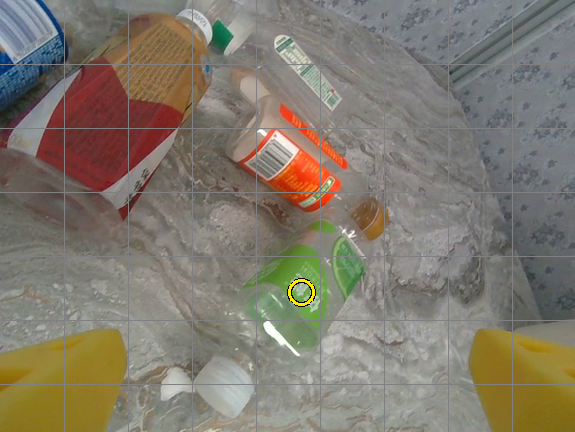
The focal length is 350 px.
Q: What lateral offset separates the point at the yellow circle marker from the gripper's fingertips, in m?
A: 0.003 m to the right
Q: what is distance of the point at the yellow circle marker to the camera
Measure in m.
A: roughly 0.225 m
